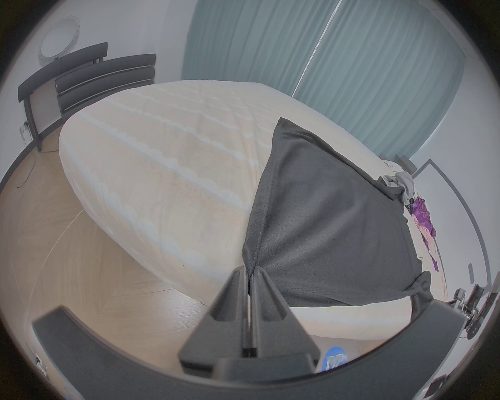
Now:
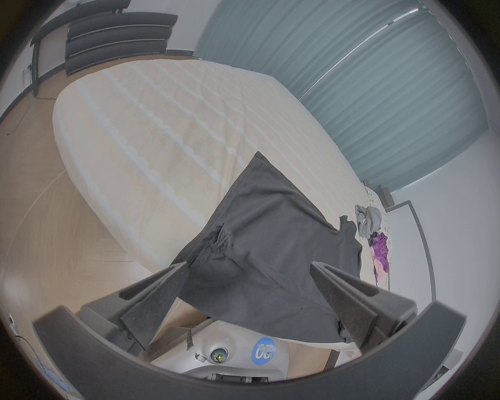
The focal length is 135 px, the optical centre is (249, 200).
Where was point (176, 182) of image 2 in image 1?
[198, 165]
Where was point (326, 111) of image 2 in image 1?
[320, 99]
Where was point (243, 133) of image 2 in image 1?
[253, 121]
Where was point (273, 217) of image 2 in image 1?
[316, 188]
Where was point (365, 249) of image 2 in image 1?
[408, 218]
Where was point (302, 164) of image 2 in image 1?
hidden
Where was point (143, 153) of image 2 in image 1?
[156, 146]
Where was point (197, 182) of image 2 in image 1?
[221, 163]
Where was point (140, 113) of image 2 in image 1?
[147, 118]
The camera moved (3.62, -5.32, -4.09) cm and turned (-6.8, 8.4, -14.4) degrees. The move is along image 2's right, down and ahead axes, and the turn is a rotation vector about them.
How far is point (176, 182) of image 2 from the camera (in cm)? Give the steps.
Match in image 1: (198, 165)
Lens distortion: too large to triangulate
Depth by eye ≈ 18.6 cm
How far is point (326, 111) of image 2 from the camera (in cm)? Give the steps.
Match in image 1: (320, 99)
Lens distortion: too large to triangulate
Depth by eye ≈ 118.5 cm
